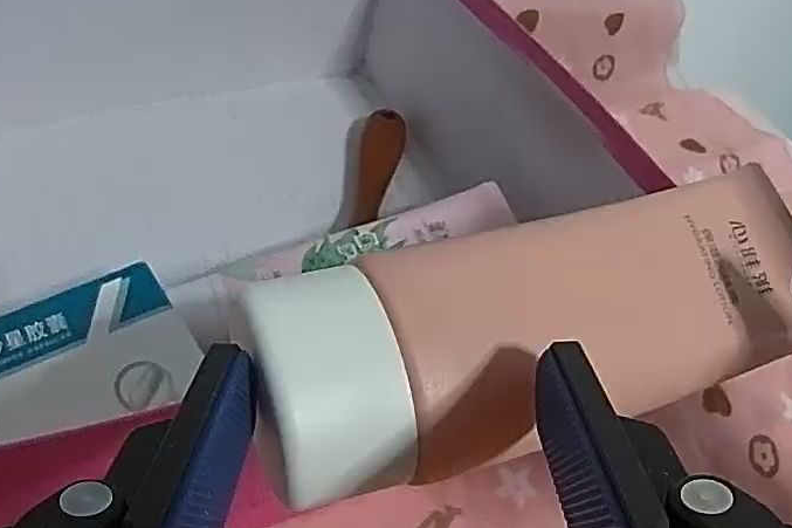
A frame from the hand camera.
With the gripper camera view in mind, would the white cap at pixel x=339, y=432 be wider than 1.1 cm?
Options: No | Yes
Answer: Yes
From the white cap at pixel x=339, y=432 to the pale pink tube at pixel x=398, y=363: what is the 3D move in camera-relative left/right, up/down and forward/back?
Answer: Right: 0.9 cm, up: 1.0 cm, forward: 0.6 cm.
